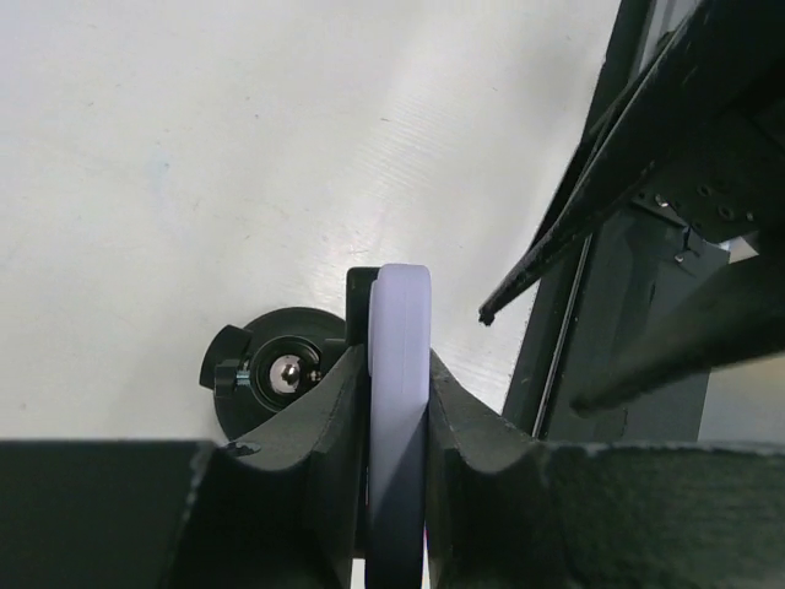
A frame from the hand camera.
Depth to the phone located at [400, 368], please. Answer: 4.1 inches
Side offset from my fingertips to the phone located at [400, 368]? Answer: right 0.1 inches
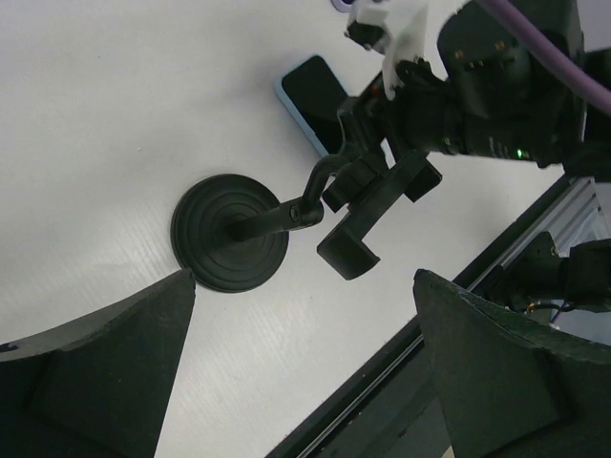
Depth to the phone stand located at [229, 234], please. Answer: 13.6 inches
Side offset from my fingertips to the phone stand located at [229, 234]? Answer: left 2.8 inches
